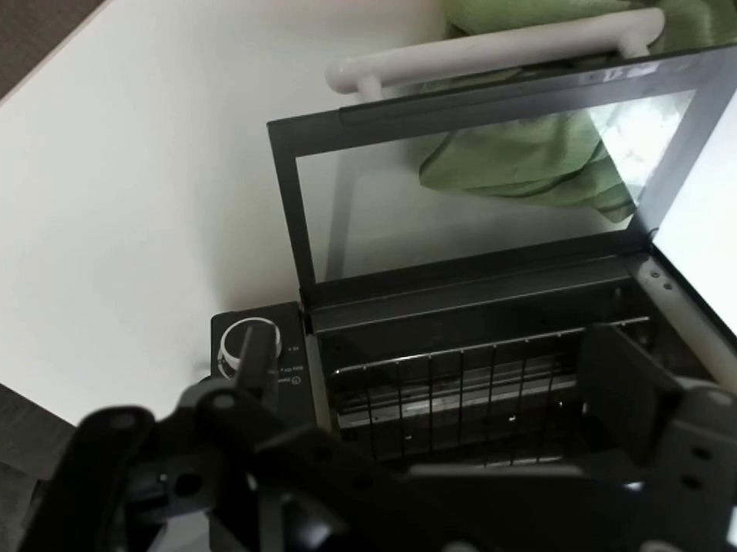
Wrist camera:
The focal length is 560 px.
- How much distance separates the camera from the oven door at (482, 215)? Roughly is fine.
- Approx. 45 cm
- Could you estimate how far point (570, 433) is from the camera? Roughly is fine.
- Approx. 49 cm
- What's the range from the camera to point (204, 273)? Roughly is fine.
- Approx. 44 cm
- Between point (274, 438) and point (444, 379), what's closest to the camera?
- Point (274, 438)
